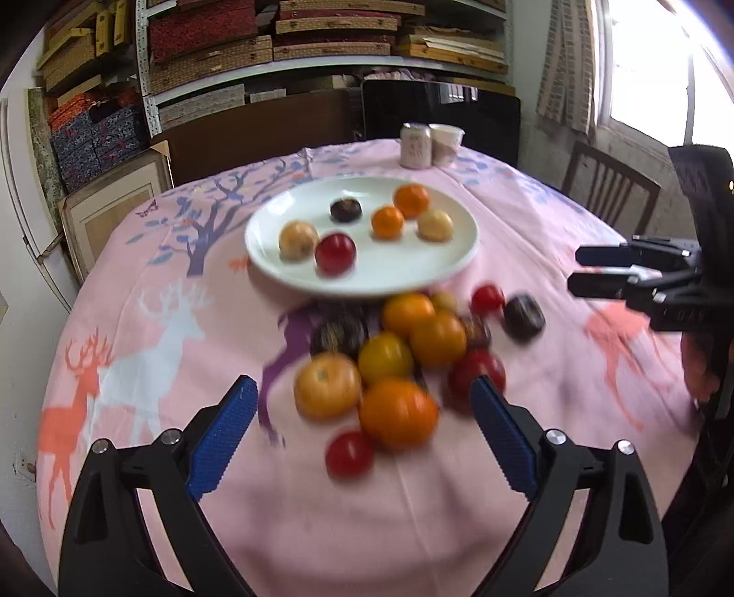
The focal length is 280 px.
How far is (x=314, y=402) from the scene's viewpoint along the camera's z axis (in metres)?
0.159

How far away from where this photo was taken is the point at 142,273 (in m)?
0.290

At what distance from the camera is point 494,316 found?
0.765ft

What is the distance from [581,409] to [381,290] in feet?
0.611

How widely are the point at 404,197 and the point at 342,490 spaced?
0.307 metres

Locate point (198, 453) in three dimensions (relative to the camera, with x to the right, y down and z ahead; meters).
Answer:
(-0.047, 0.043, 0.063)

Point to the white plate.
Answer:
(367,280)

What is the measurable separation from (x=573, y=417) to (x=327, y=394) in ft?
0.593

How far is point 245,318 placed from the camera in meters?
0.239

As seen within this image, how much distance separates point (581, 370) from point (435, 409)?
5.90 inches

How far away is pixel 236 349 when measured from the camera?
21.5 cm

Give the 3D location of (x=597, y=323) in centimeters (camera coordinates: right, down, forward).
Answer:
(24.1, 2.1, 21.6)

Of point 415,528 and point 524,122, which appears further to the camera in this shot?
point 524,122

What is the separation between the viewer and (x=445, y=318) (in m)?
0.179

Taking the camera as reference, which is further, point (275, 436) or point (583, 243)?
point (583, 243)

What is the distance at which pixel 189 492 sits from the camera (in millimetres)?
49

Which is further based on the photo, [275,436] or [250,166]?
[250,166]

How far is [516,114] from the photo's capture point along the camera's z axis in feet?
3.837

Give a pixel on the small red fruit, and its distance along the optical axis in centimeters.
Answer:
(350, 453), 13.6 centimeters
